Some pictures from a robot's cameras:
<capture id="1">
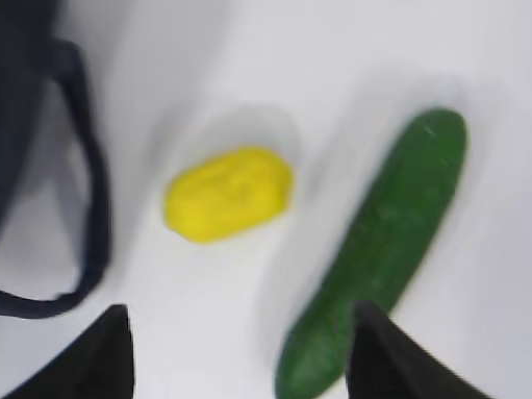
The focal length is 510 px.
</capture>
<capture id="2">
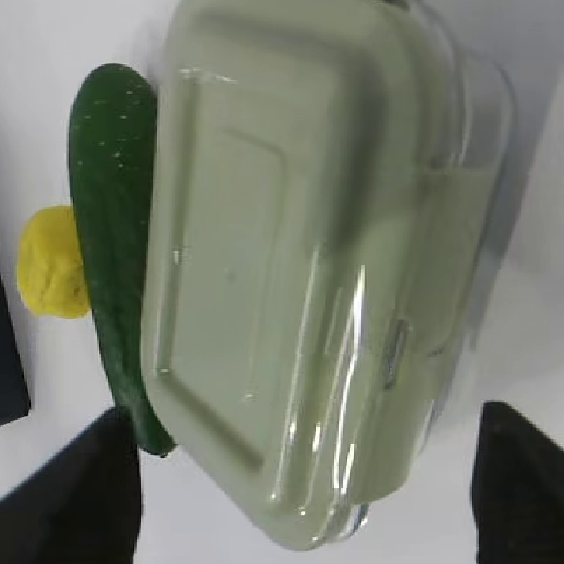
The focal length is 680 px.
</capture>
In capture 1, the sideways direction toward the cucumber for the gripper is right.
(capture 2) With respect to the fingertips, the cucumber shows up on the left side of the frame.
